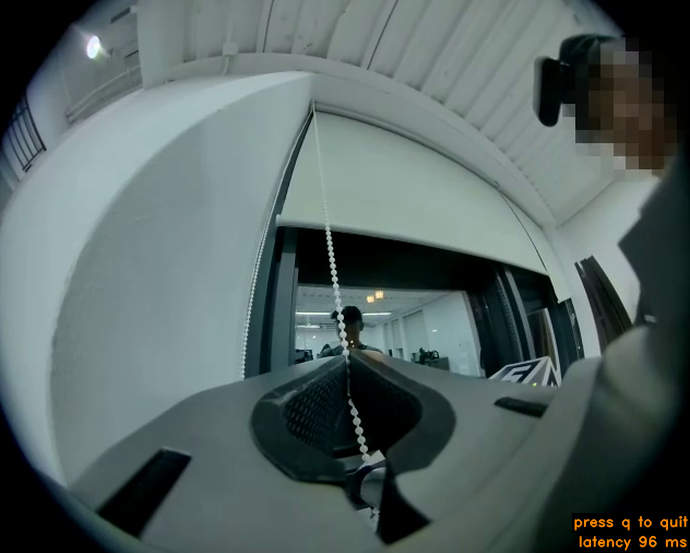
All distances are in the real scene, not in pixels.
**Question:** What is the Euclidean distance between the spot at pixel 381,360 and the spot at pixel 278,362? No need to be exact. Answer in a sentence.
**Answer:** The distance of the spot at pixel 381,360 from the spot at pixel 278,362 is about 224 millimeters.

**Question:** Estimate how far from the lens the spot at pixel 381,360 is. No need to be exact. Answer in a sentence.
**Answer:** Along the camera's viewing axis, the spot at pixel 381,360 is 86 millimeters out.

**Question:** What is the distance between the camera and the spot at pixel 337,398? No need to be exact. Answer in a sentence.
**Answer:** The spot at pixel 337,398 lies at roughly 84 millimeters from the camera.

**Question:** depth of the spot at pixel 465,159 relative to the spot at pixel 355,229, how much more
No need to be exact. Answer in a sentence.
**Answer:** The spot at pixel 465,159 is farther from the camera than the spot at pixel 355,229 by 537 millimeters.

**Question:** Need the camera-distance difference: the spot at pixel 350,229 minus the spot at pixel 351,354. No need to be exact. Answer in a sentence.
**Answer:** The depth gap between the spot at pixel 351,354 and the farther spot at pixel 350,229 is 214 millimeters.

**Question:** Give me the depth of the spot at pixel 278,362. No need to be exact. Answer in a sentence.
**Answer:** The distance from the camera to the spot at pixel 278,362 is 242 millimeters.

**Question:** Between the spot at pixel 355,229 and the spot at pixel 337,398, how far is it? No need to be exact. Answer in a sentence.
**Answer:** The spot at pixel 337,398 and the spot at pixel 355,229 are 285 millimeters apart.

